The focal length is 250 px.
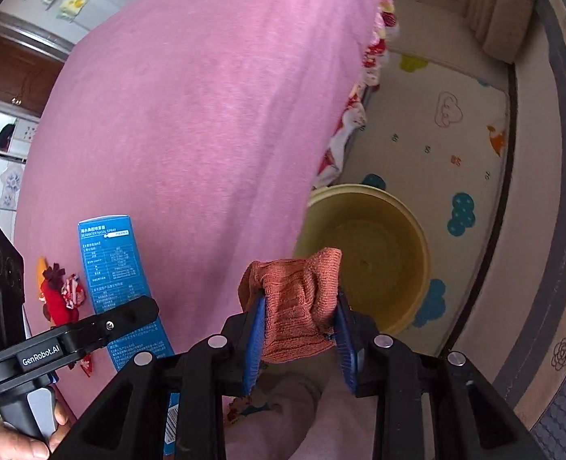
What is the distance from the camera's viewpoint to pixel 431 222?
1.940 feet

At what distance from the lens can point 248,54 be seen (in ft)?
0.72

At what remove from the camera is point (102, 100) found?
36.0 centimetres

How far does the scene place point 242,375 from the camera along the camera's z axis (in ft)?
0.22

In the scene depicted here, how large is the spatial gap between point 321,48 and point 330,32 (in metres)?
0.04

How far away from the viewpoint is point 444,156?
23.00 inches

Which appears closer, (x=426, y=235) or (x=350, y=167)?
(x=426, y=235)

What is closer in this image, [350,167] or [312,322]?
[312,322]

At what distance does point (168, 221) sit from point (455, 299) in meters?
0.69

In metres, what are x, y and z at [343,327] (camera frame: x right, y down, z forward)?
(0.022, 0.037, 0.086)

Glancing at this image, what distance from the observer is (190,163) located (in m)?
0.23

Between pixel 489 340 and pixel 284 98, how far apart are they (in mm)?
576

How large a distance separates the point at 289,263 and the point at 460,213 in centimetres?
65.3

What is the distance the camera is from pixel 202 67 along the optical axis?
0.24m

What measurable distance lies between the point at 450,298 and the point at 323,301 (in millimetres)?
644

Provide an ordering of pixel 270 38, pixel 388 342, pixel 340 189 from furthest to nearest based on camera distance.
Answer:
pixel 340 189, pixel 270 38, pixel 388 342

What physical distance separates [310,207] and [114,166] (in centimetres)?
33.6

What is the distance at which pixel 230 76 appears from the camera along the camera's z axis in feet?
0.74

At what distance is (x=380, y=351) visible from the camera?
0.07 metres

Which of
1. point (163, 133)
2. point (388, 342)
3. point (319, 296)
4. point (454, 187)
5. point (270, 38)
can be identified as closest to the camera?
point (388, 342)

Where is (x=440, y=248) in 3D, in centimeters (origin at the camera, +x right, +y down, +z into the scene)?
(42.5, 4.8, 57.6)

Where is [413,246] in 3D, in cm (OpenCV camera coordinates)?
(25.5, 3.3, 44.1)

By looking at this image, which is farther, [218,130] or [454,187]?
[454,187]
